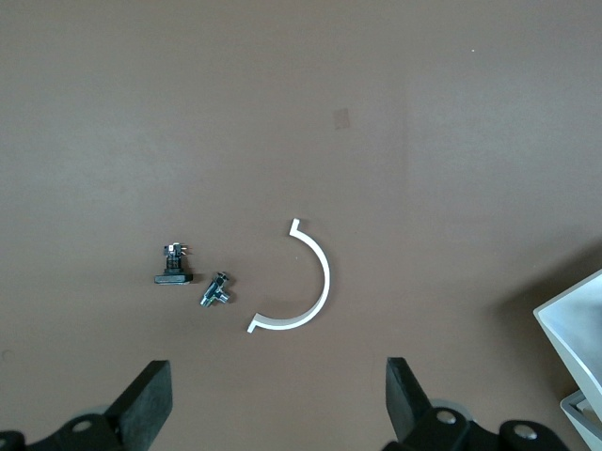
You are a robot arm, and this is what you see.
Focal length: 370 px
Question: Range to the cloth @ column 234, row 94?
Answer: This photo doesn't show any cloth.

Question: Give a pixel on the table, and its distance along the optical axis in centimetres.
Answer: column 277, row 395, 60.5 cm

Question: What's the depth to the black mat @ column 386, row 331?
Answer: No black mat in view, so I can't say.

